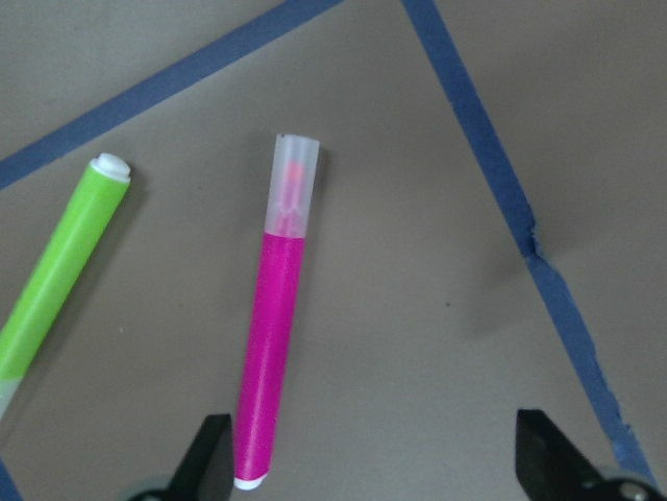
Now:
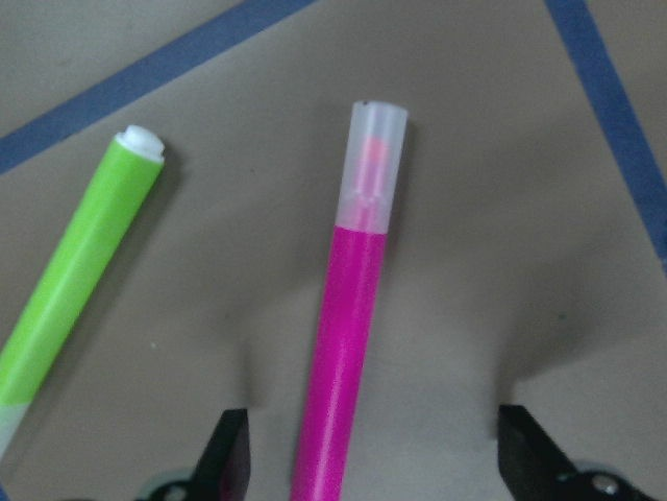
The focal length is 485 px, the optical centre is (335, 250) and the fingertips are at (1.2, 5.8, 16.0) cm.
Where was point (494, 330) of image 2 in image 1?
[394, 315]
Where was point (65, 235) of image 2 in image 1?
[50, 242]
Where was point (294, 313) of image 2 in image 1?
[234, 302]
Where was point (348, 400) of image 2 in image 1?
[275, 373]
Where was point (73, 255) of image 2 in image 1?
[56, 258]
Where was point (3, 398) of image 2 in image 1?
[1, 374]
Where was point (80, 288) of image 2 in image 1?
[63, 284]
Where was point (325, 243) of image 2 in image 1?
[258, 245]
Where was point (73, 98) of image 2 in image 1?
[57, 130]
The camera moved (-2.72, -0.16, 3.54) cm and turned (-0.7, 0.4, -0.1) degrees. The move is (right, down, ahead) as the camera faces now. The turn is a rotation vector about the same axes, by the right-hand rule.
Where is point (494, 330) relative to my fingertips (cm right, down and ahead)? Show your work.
Same point in image 1: (394, 315)
Lens distortion: small
Without the rotation = (394, 315) rotated by (0.7, -0.4, 0.1) degrees = (390, 309)
Shift in x = 390 − 494 = -104 px
Pixels from centre = 390 − 335 = 55 px
Depth = (focal length × move right − pixels from centre × move ahead) / shift = (485 × (-2.72) − 55 × 3.54) / (-104) = (-1319.2 − 194.7) / (-104) = -1513.9 / (-104) = 14.6 cm
Right of the camera = (x − centre x) × depth / focal length = (494 − 335) × 14.6 / 485 = 4.8 cm
Down from the camera = (y − centre y) × depth / focal length = (330 − 250) × 14.6 / 485 = 2.4 cm
From the fingertips = (right, down, depth) − fingertips = (4.8, 2.4, 14.6) − (1.2, 5.8, 16.0) = (3.6, -3.4, -1.4) cm
Is that point where the fingertips would close? no
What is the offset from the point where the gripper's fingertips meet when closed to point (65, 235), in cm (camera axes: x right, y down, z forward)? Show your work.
Same point in image 1: (50, 242)
Lens distortion: small
Without the rotation = (50, 242) rotated by (0.7, -0.4, 0.1) degrees = (45, 236)
Shift in x = 45 − 65 = -20 px
Pixels from centre = 45 − 335 = -290 px
Depth = (focal length × move right − pixels from centre × move ahead) / shift = (485 × (-2.72) − (-290) × 3.54) / (-20) = (-1319.2 − (-1026.6)) / (-20) = -292.6 / (-20) = 14.6 cm
Right of the camera = (x − centre x) × depth / focal length = (65 − 335) × 14.6 / 485 = -8.1 cm
Down from the camera = (y − centre y) × depth / focal length = (235 − 250) × 14.6 / 485 = -0.5 cm
From the fingertips = (right, down, depth) − fingertips = (-8.1, -0.5, 14.6) − (1.2, 5.8, 16.0) = (-9.3, -6.3, -1.4) cm
Is that point where the fingertips would close? no
